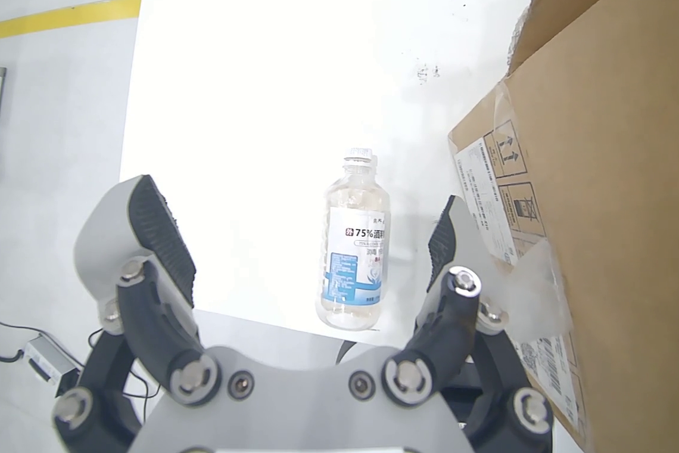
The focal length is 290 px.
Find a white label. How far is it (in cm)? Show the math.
Pixel: (356, 233)
Opposite edges: (350, 304), (358, 209)
Apparent size = √((358 − 350)² + (304 − 209)²) = 95 px
Actual size ≈ 8.9 cm
Distance from the camera = focal length × actual size ÷ apparent size = 290 × 8.9 ÷ 95 = 27.2 cm
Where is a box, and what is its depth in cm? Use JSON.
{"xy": [579, 152], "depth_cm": 11.4}
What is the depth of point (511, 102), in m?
0.164
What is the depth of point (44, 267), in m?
1.182
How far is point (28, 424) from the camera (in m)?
1.172
